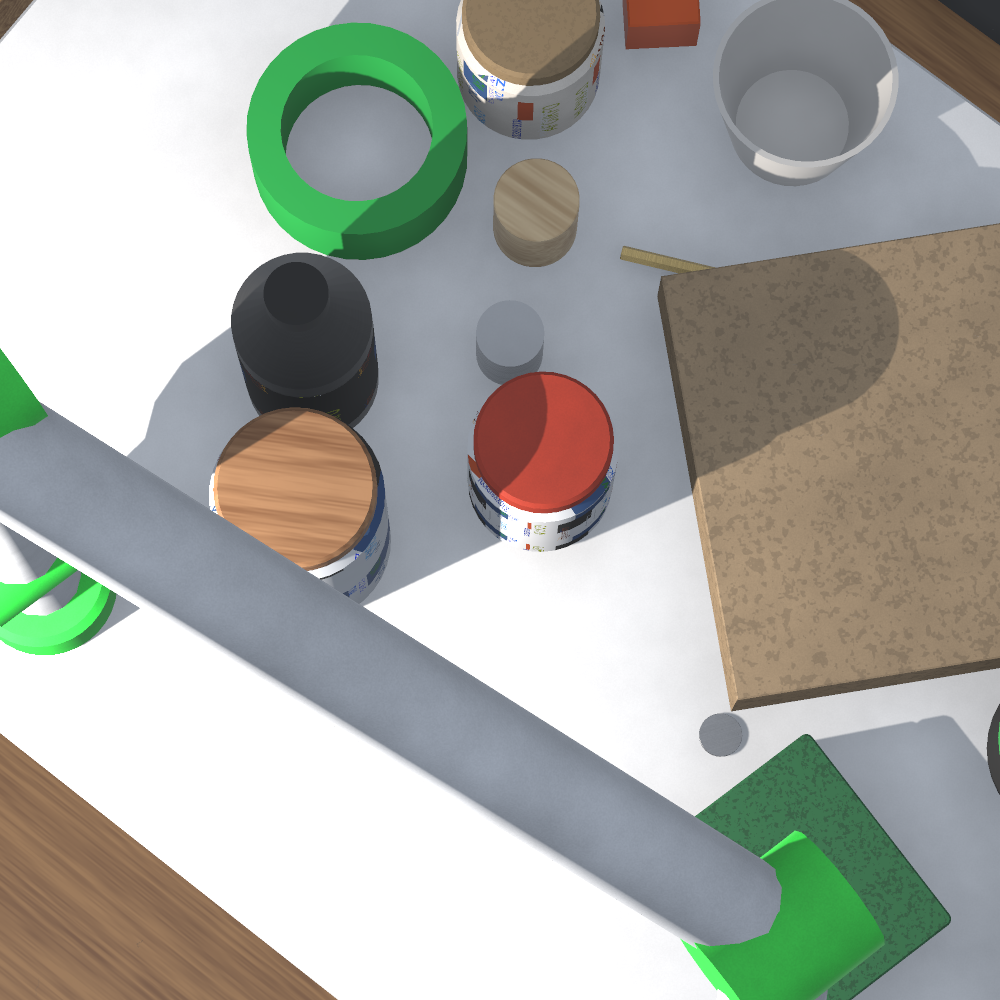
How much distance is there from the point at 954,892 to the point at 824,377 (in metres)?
0.26

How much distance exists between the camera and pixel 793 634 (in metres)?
1.71

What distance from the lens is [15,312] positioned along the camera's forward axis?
1.78 meters

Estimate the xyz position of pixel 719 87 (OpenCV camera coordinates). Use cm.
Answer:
(10.8, -20.3, 172.3)

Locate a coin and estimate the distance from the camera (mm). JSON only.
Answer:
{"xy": [720, 735], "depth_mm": 1737}

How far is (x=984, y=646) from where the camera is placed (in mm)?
1707

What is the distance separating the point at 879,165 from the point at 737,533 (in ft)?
0.72

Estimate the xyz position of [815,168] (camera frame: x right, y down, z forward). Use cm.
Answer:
(15.5, -16.3, 172.1)

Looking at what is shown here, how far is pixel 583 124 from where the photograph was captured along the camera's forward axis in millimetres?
1800

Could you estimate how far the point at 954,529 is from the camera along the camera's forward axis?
171.8cm

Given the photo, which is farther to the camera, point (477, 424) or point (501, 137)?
point (501, 137)

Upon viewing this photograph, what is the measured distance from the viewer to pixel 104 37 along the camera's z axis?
180.8 cm

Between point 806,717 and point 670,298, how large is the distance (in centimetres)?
21.9

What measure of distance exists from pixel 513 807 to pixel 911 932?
19.09 inches

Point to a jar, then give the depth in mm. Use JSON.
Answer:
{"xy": [541, 461], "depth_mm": 1660}

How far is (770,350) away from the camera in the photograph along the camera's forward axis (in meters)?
1.74

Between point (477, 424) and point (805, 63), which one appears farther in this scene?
point (805, 63)

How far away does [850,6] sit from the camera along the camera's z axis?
173.1cm
